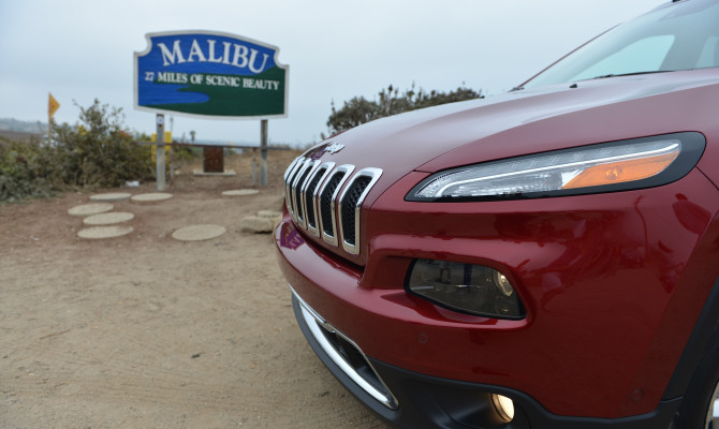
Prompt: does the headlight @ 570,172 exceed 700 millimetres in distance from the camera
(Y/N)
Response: Y

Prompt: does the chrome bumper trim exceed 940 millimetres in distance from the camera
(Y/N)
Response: Y

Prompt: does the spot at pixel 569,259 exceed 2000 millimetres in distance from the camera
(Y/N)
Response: N

